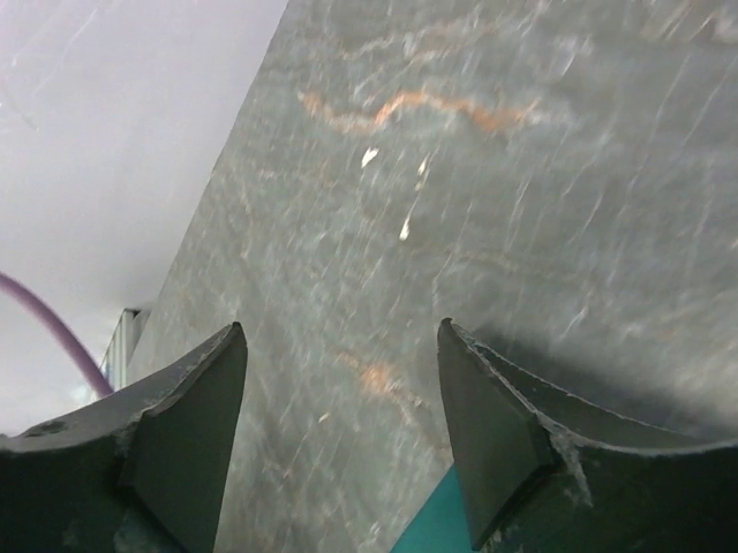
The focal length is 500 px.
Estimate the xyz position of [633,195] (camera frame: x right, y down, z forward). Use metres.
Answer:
(0.064, -0.020, 0.123)

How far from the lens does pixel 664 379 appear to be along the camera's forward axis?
0.110 metres

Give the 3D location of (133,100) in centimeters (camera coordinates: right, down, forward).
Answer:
(-20.0, -14.9, 41.2)

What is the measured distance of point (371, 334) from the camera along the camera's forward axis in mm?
193

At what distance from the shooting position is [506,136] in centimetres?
15.8

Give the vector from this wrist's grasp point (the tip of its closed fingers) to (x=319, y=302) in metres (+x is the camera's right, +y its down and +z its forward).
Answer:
(-0.014, -0.005, 0.080)

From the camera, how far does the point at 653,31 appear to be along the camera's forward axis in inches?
4.98

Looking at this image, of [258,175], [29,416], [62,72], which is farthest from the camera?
[29,416]

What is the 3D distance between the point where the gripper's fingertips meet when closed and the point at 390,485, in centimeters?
6.0

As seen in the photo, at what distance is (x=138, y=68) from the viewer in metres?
0.396

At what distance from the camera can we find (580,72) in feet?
0.463

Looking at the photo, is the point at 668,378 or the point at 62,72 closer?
the point at 668,378

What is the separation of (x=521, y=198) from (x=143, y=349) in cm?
42.9

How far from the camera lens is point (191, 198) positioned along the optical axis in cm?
49.4

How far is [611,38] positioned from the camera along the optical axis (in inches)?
5.33

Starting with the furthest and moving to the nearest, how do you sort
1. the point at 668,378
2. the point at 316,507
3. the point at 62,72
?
the point at 62,72, the point at 316,507, the point at 668,378

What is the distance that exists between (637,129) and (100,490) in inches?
5.30

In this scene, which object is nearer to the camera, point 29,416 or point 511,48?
point 511,48

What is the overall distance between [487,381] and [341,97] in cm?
18.7

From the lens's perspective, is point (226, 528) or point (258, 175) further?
point (258, 175)

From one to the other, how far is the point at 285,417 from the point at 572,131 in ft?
0.563

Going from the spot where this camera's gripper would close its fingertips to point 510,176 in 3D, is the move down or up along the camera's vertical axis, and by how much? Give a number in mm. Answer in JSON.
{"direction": "up", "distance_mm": 48}

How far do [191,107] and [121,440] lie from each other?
0.418m

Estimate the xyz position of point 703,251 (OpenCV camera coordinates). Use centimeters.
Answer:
(7.1, -0.5, 10.8)

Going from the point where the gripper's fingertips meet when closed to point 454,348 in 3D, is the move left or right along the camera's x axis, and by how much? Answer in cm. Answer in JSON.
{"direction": "right", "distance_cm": 3.1}

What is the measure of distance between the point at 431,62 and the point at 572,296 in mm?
114

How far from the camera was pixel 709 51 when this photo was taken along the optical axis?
0.379 feet
